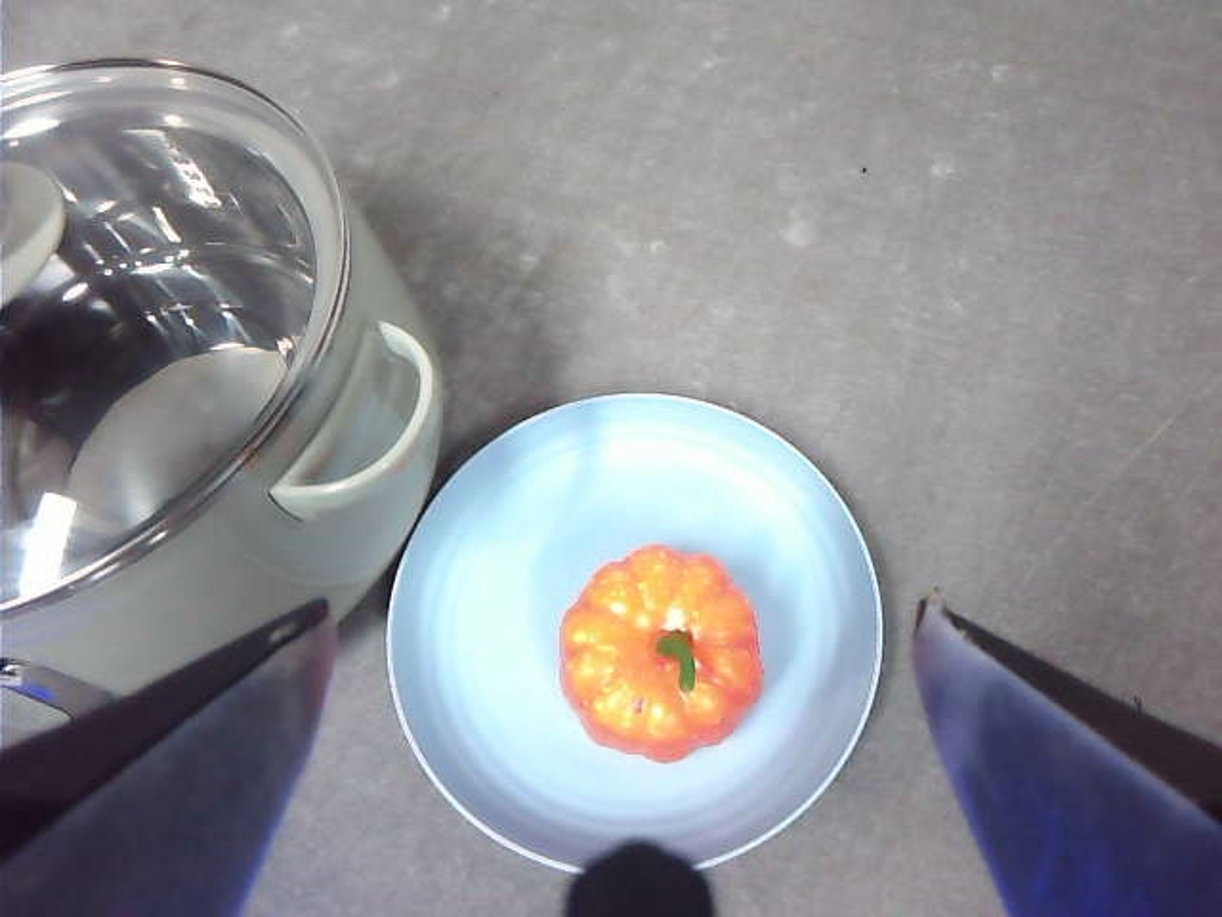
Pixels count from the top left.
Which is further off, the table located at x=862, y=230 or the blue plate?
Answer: That's the table.
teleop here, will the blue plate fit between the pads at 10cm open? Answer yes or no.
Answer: no
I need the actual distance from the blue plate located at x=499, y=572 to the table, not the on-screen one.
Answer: Just about 25.9cm.
